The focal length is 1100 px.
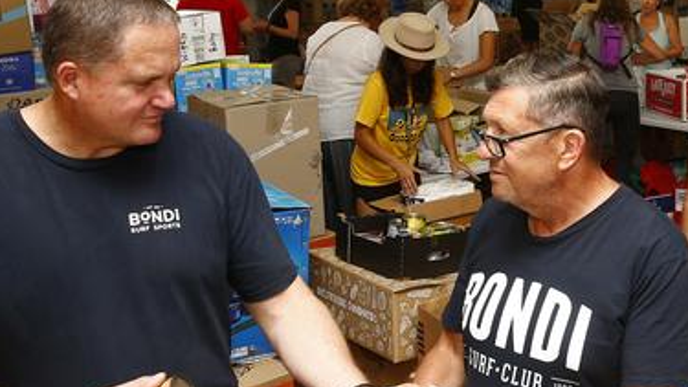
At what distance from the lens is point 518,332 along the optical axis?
2.00 meters

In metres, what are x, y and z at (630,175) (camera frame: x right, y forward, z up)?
(1.85, 6.98, 0.12)

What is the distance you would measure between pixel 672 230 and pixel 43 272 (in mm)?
1091

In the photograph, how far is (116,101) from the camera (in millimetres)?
1802

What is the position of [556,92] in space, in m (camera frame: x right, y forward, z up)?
(0.40, 2.04, 0.19)

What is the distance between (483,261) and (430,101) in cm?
272

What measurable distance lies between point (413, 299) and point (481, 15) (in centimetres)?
320

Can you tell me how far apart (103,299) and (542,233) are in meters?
0.81

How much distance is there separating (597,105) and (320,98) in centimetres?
312

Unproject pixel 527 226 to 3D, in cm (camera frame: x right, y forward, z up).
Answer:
(36, 211, -6)

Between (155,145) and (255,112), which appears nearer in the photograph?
(155,145)

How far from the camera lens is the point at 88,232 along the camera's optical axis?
181cm

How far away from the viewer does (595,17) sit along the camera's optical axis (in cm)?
681

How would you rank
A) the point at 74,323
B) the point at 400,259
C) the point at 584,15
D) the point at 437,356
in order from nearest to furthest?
the point at 74,323, the point at 437,356, the point at 400,259, the point at 584,15

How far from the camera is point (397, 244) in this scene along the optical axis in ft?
12.3

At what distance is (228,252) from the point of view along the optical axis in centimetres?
195

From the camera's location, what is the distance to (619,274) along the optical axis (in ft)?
6.27

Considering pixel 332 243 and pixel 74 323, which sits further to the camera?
pixel 332 243

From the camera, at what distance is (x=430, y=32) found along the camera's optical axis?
15.3 feet

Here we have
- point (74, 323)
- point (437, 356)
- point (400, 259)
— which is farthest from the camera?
point (400, 259)

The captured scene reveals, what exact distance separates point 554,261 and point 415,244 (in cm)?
173

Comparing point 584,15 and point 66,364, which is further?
point 584,15

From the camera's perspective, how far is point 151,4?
1837mm
